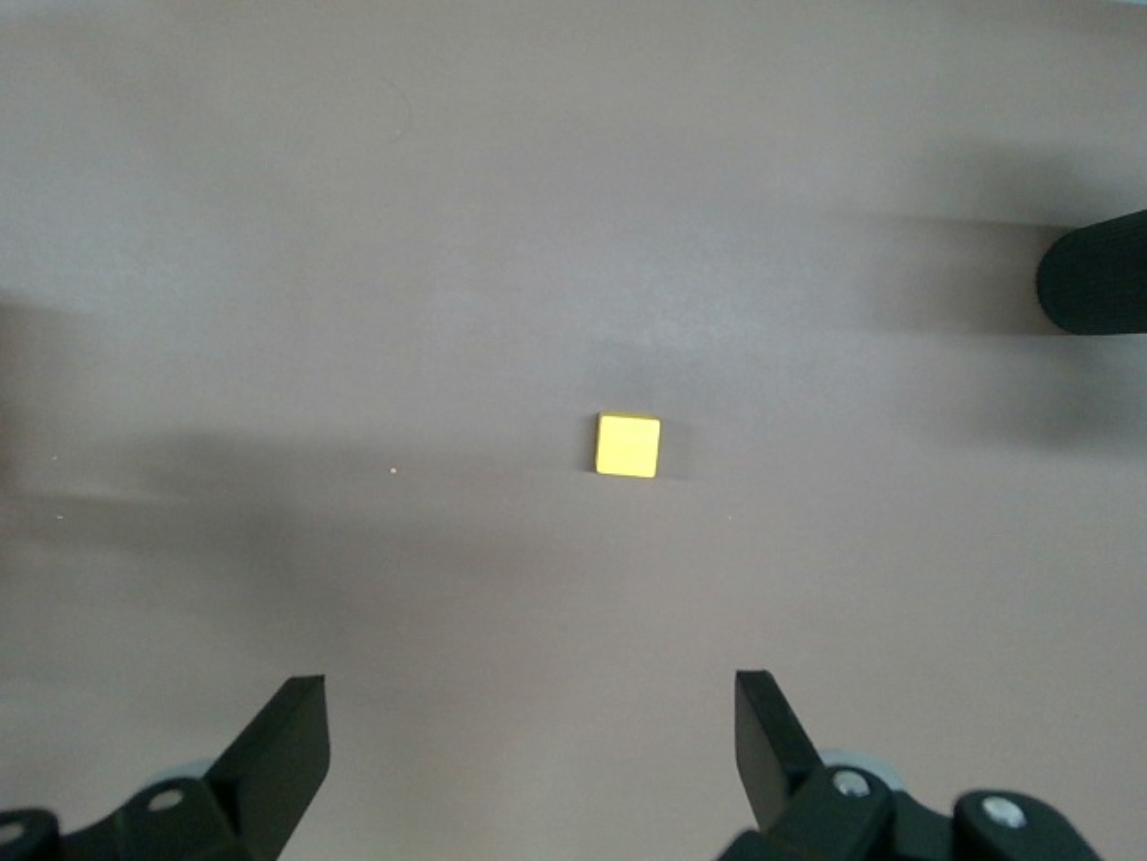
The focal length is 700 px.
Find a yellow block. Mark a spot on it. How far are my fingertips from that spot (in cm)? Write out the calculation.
Where the fingertips would meet: pixel (532, 685), depth ≈ 16.4 cm
Yellow block: pixel (628, 447), depth ≈ 58.7 cm
Ahead = object depth − fingertip depth = 58.7 − 16.4 = 42.3 cm
Right of the fingertips ≈ 5.3 cm
Down from the fingertips ≈ -4.8 cm
Straight-line distance = √(ahead² + right² + down²) = √(42.3² + 5.3² + (-4.8)²) = 42.9 cm
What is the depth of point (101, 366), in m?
0.63
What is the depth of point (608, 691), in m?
0.66
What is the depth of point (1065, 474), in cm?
63.6
